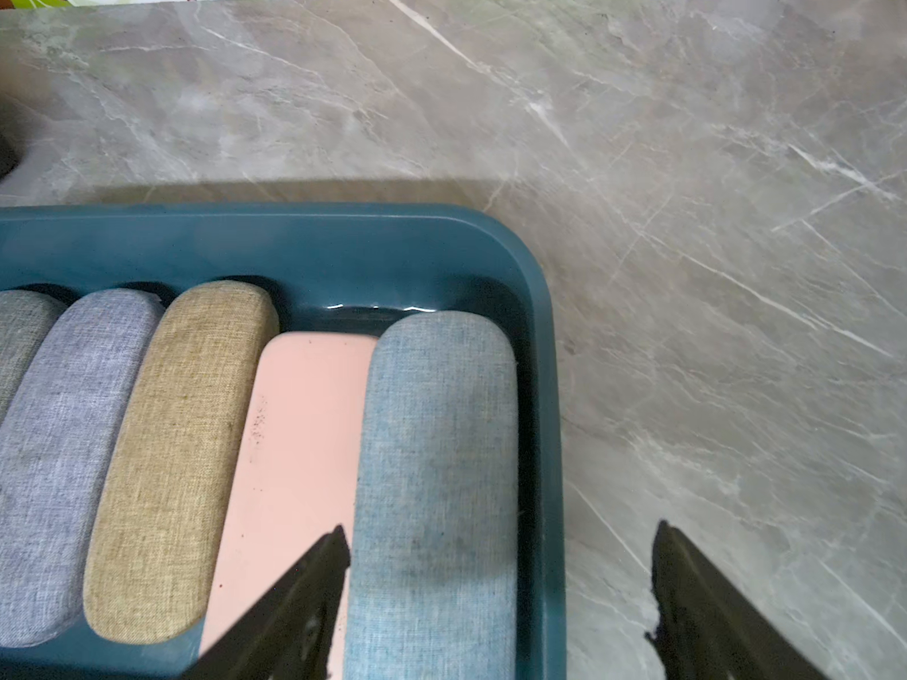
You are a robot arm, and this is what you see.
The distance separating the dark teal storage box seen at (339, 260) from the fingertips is 15.8 cm.
